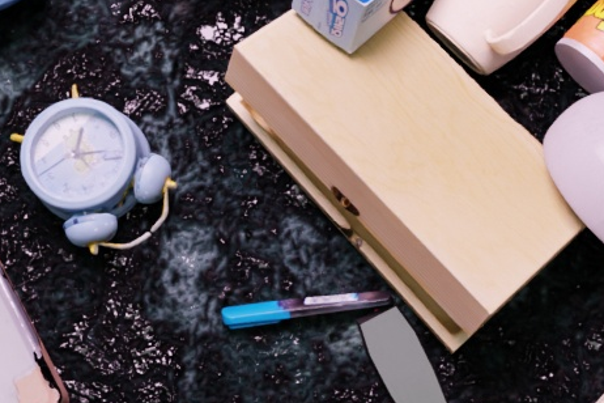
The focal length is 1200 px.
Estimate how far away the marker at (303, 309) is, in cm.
85.9
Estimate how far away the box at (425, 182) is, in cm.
85.8
